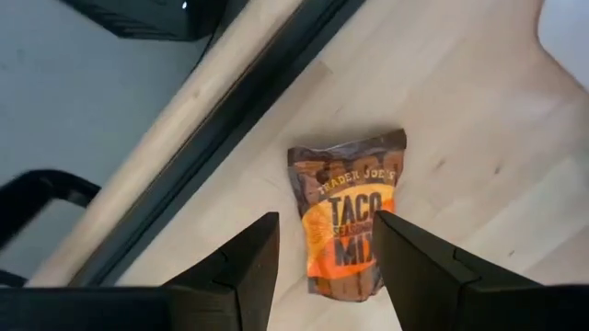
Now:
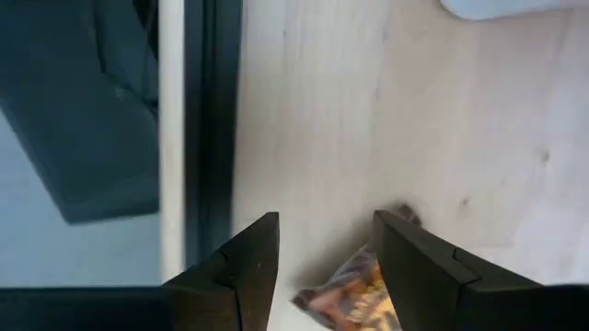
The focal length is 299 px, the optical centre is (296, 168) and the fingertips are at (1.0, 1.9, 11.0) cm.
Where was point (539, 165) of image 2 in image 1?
[491, 174]
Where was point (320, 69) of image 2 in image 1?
out of view
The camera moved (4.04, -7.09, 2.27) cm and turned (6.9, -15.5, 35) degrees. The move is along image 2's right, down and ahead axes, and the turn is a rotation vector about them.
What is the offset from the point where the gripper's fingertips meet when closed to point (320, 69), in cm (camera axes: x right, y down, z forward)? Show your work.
In image 1: out of view, so can't triangulate
Depth by eye ≈ 13.3 cm
Right of the camera = (x − centre x) × depth ÷ focal length = (320 − 296) × 13.3 ÷ 299 = 1.1 cm
Down from the camera = (y − centre y) × depth ÷ focal length = (69 − 168) × 13.3 ÷ 299 = -4.4 cm
From the fingertips = (right, down, depth) − fingertips = (1.1, -4.4, 13.3) − (1.0, 1.9, 11.0) = (0.1, -6.3, 2.3) cm
Between the fingers? no
